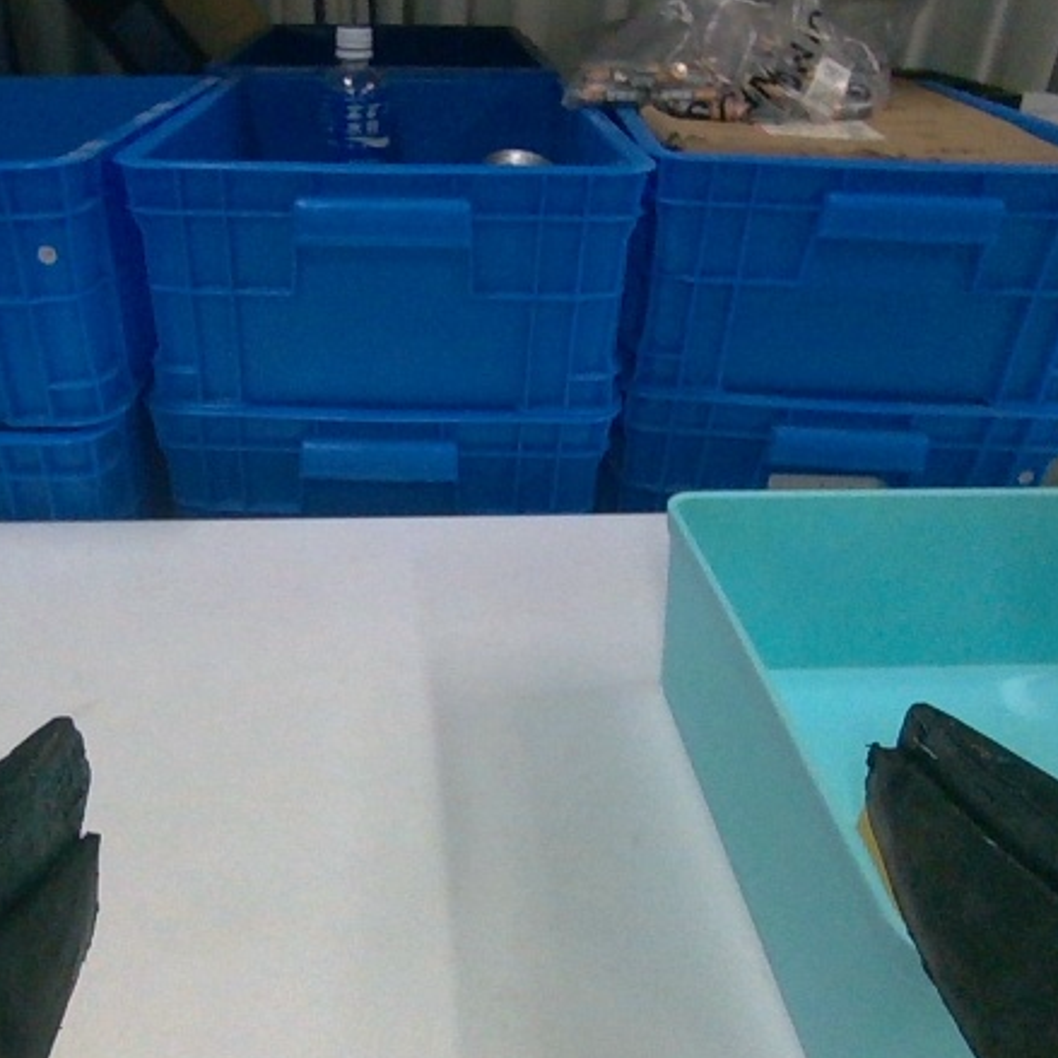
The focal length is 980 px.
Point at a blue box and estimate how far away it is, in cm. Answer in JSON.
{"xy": [437, 280], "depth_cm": 58.4}
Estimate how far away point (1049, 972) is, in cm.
7.7
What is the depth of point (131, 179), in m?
0.55
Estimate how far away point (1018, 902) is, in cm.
8.1
